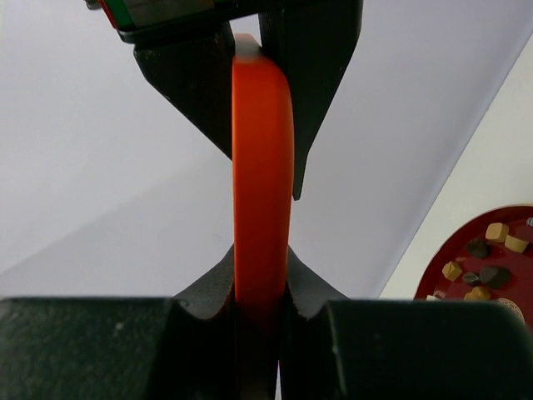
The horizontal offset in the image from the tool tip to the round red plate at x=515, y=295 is 297 mm to the right.
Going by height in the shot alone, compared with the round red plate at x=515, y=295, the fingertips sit higher.
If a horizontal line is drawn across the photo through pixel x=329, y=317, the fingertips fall above it.
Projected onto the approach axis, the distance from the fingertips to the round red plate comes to 76 mm.
